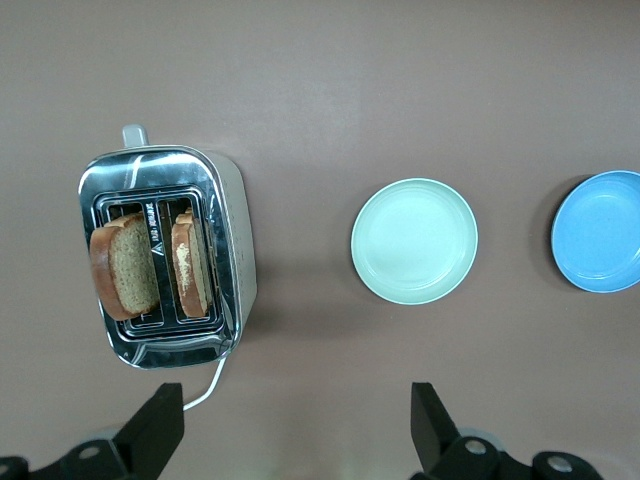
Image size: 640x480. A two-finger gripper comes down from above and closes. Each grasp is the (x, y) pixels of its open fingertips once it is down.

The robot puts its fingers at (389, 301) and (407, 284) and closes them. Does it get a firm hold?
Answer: No

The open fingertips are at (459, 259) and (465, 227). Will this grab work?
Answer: No

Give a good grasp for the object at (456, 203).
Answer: [[446, 244], [479, 246]]

